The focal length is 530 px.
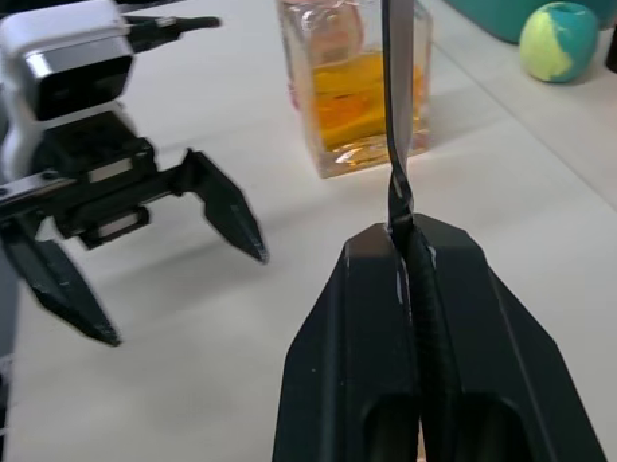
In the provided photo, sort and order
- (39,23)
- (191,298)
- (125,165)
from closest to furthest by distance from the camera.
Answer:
(39,23)
(125,165)
(191,298)

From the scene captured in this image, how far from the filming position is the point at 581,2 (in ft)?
1.526

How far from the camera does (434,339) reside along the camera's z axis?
6.6cm

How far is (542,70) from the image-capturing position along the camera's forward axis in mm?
438

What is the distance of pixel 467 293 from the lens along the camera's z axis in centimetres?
6.8

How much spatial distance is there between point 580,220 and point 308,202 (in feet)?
0.606

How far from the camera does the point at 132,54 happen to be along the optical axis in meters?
0.212

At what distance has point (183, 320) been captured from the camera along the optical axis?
1.048ft

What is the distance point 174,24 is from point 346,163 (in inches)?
6.63

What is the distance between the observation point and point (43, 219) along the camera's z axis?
0.788ft

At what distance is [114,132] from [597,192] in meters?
0.310

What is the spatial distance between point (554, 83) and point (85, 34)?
391 mm

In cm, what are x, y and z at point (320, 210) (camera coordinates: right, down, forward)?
(0.9, -1.5, 37.2)

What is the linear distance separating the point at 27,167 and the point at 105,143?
0.131 ft

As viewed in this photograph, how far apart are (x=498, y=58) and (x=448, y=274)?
18.60 inches

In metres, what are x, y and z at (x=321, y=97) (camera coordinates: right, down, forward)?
(0.009, -0.089, 0.348)

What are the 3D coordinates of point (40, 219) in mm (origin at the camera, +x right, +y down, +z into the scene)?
(-115, -5, 238)

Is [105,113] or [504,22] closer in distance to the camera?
[105,113]

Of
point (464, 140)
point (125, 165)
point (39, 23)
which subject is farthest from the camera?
point (464, 140)

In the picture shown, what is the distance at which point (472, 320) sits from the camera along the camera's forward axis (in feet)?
0.214

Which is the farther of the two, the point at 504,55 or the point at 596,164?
the point at 504,55

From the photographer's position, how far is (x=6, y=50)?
8.07 inches

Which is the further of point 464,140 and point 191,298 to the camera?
point 464,140
